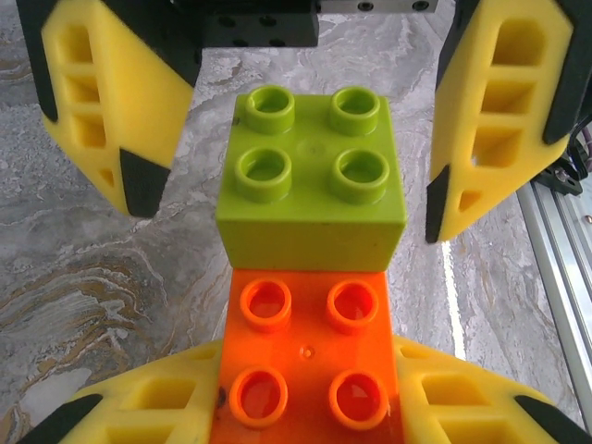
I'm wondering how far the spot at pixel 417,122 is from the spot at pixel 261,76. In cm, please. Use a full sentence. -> The 3D distance between the spot at pixel 261,76 and the spot at pixel 417,122 comes to 14.5 centimeters.
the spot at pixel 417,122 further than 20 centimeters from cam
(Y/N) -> Y
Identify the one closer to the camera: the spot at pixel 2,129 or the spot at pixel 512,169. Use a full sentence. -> In the depth comparison of the spot at pixel 2,129 and the spot at pixel 512,169, the closer one is the spot at pixel 512,169.
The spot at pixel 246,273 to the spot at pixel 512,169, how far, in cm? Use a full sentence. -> The direct distance between the spot at pixel 246,273 and the spot at pixel 512,169 works out to 6.9 centimeters.
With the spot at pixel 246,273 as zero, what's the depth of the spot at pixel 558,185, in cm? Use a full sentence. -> The camera's distance to the spot at pixel 558,185 is greater than its distance to the spot at pixel 246,273 by 29.0 centimeters.
